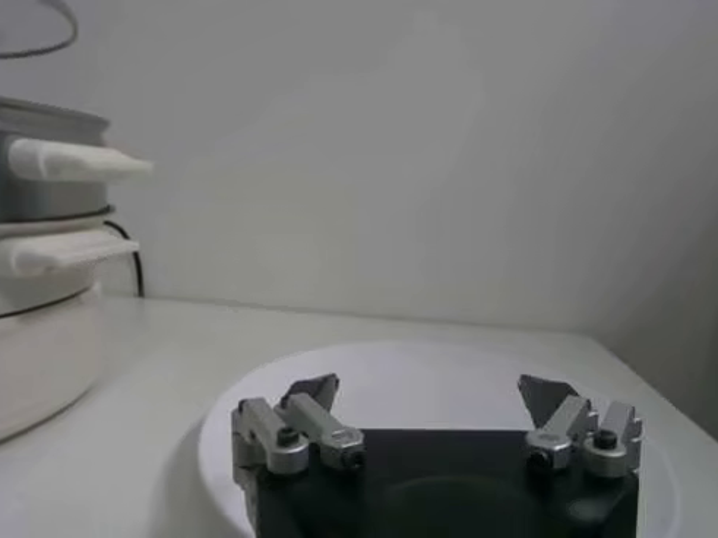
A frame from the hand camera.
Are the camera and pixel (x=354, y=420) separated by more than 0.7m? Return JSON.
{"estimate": false}
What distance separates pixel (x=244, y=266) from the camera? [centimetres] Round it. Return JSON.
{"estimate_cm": 68}
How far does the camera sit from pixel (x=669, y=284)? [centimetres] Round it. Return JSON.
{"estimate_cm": 64}
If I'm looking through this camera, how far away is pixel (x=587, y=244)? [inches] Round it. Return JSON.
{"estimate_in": 25}
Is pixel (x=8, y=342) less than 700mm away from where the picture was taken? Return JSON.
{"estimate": true}
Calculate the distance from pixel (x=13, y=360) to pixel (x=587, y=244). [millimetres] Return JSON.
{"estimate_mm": 624}
